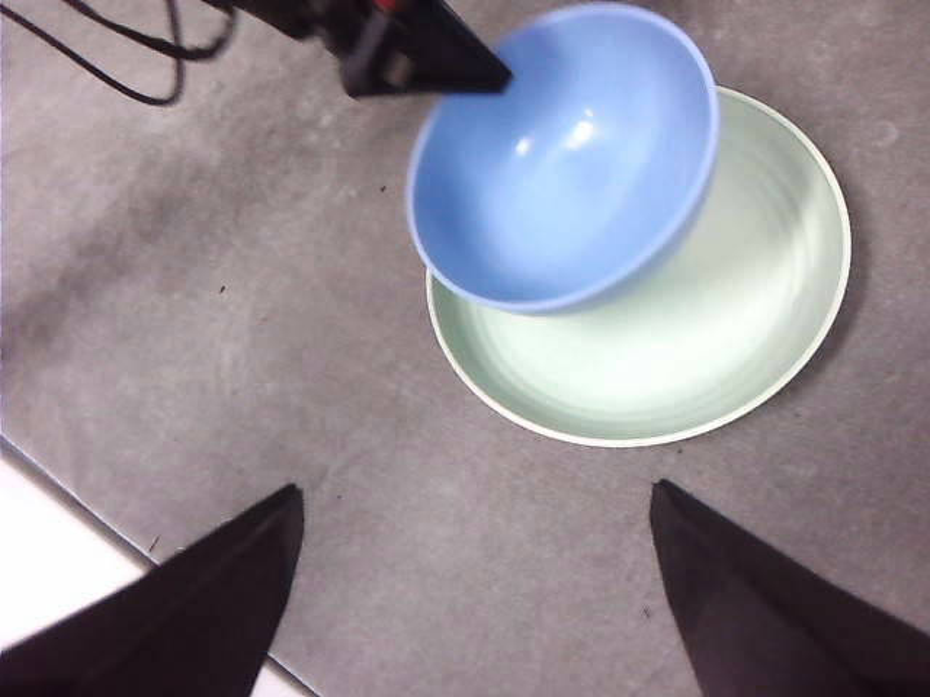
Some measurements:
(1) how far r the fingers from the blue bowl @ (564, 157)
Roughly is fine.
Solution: 24 cm
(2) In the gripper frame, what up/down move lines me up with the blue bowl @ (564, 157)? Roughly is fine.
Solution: Up by 4 cm
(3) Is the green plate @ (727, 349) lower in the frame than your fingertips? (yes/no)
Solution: No
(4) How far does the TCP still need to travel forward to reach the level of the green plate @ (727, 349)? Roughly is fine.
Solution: 18 cm
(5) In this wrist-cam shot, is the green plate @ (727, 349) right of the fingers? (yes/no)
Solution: Yes
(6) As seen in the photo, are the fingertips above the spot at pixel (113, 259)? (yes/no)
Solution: No
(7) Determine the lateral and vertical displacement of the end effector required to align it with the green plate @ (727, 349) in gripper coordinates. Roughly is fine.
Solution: Right by 12 cm, down by 4 cm
